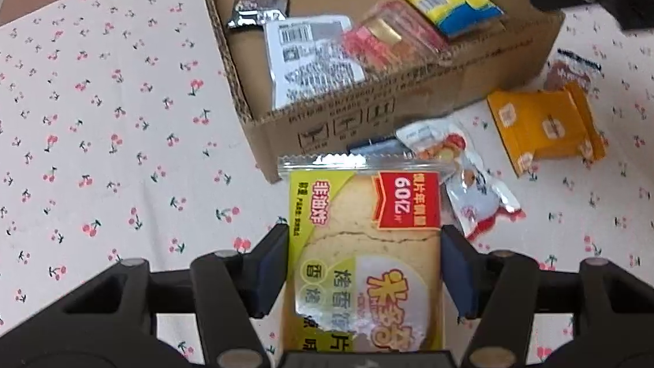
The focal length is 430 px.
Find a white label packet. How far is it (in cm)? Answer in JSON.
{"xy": [310, 58], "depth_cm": 33.3}
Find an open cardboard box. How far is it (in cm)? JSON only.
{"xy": [388, 113], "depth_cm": 29.3}
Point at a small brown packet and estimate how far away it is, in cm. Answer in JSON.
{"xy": [568, 73], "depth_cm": 36.7}
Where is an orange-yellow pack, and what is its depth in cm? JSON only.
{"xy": [544, 127], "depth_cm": 30.6}
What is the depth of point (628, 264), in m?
0.273
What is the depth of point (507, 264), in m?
0.096
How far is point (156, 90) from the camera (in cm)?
34.5
